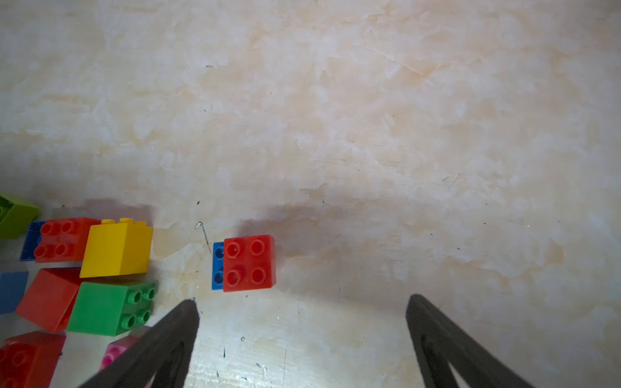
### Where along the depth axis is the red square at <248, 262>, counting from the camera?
The depth is 14.4cm.

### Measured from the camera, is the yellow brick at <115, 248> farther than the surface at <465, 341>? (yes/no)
Yes.

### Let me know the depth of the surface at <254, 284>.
Its depth is about 14.2cm.

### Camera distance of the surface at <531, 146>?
It's roughly 22.0cm from the lens.

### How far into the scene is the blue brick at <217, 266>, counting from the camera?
It's 16.2cm away.

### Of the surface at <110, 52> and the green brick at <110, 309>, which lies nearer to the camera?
That's the green brick at <110, 309>.

